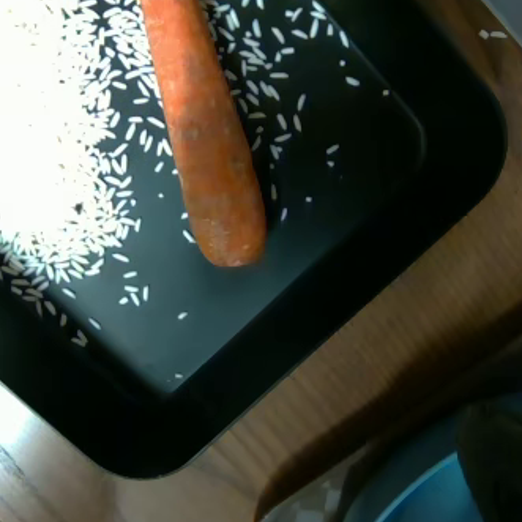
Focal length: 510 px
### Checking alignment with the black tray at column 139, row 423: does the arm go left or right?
left

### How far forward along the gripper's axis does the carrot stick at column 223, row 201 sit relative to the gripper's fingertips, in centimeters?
Estimated 10.0 centimeters.

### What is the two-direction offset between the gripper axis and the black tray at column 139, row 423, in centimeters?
Go 3.3 centimeters left and 8.9 centimeters down.

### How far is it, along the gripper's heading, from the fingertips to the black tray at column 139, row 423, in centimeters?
Estimated 9.1 centimeters.

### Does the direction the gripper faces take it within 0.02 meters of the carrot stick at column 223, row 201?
yes

